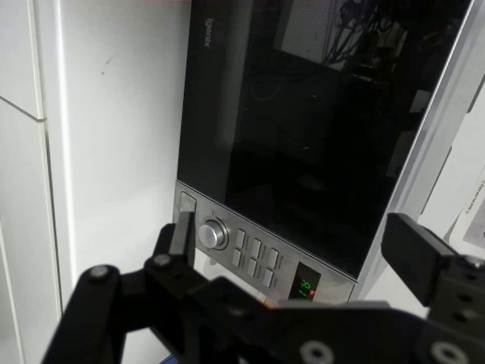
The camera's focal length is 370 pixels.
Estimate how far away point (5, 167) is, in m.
0.440
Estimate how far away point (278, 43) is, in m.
0.304
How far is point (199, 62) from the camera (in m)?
0.371
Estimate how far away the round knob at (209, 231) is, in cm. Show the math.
Physical size ≈ 2.9 cm
Edges: (205, 222), (217, 245)
Size in pixels = √((217 − 205)² + (245 − 222)²) = 26 px
Depth = focal length × physical size ÷ size in pixels = 370 × 2.9 ÷ 26 = 41.3 cm
